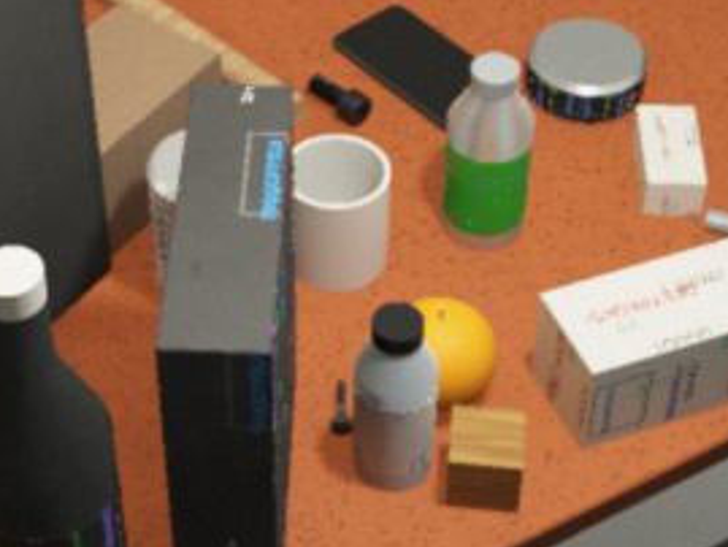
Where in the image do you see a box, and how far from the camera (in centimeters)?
(669, 161), 127.8 centimeters

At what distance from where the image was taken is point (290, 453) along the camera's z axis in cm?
112.8

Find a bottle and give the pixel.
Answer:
[393, 402]

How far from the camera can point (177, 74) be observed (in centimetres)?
123.3

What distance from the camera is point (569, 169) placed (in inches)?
51.83

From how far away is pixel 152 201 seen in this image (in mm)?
1157

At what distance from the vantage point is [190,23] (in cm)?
138.6

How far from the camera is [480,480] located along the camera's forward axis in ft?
3.58

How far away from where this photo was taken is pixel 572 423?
114.5cm
